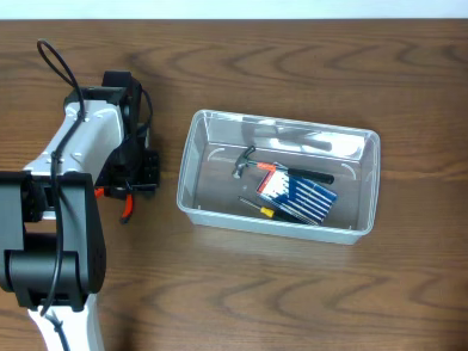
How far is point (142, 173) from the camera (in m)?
0.86
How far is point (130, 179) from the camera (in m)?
0.85
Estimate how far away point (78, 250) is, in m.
0.53
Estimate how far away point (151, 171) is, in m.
0.87
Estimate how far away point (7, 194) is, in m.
0.52
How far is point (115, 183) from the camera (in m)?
0.86
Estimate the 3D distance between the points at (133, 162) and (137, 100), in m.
0.09
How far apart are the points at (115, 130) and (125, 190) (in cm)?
19.9
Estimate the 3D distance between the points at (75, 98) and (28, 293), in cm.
26.5
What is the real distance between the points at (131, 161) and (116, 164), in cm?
2.4
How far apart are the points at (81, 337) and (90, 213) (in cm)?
14.9
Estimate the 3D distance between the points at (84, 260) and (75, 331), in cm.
10.0
